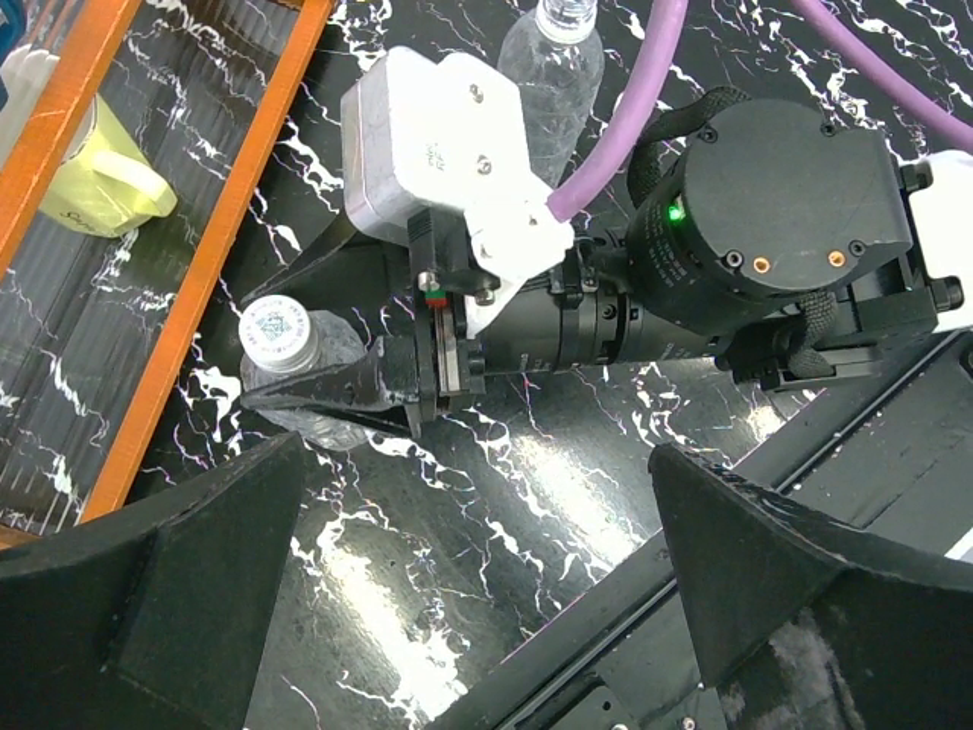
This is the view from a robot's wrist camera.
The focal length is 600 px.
Prompt: To touch the white cap at pixel 278,338, would the camera have to travel farther than the yellow mug is from it?
A) yes B) no
Response: B

Prompt: In image pixels, stepping by dx = x of the white cap at pixel 278,338 minus x of the yellow mug moves you which way, right or left?
A) left B) right
Response: B

Prompt: To set a block down between the yellow mug and the white cap at pixel 278,338 in the image, which side of the yellow mug should it go on, right or left?
A) right B) left
Response: A

Prompt: Relative to the white cap at pixel 278,338, does the yellow mug belong to the background or the foreground of the shot?
A) the background B) the foreground
Response: A

Prompt: If you crop this photo a little at a time from the top edge, which of the white cap at pixel 278,338 or the yellow mug gets cut off first?
A) the white cap B) the yellow mug
Response: B

